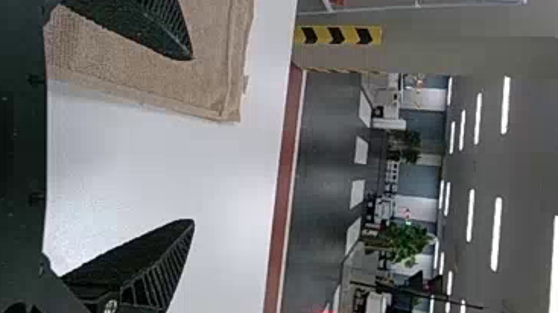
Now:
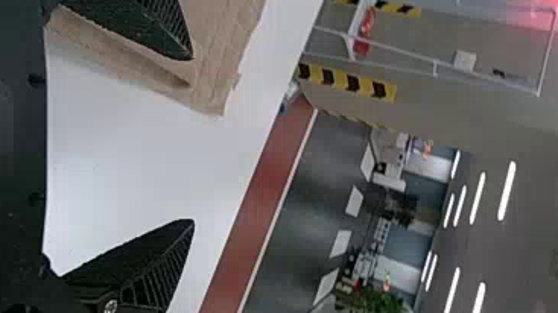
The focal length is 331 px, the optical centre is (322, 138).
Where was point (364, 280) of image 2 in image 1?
[386, 221]
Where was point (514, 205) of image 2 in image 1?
[514, 117]
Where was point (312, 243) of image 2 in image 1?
[331, 199]
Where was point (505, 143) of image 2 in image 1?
[501, 58]
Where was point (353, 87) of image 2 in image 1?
[337, 39]
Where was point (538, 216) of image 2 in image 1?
[541, 122]
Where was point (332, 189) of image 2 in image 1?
[336, 143]
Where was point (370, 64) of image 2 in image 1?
[349, 11]
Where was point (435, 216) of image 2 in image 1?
[440, 145]
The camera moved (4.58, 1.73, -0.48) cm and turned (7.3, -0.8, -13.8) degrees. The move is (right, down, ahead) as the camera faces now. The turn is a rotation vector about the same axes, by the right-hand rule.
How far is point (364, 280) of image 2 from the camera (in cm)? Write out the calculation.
Same point in image 1: (386, 221)
Lens distortion: small
Corrected for the turn = (386, 221) rotated by (-7.3, 0.8, 13.8) degrees = (366, 282)
Parallax in x = 366 - 364 = 2 px, too small to triangulate
Depth ≈ 926.6 cm
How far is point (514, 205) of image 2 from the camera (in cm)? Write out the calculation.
Same point in image 1: (514, 117)
Lens distortion: small
Corrected for the turn = (514, 117) rotated by (-7.3, 0.8, 13.8) degrees = (516, 207)
Parallax in x = 516 - 514 = 2 px, too small to triangulate
Depth ≈ 544.3 cm
